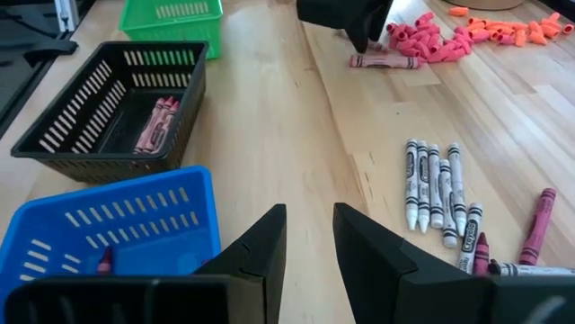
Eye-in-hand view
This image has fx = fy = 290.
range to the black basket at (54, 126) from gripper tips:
0.236 metres
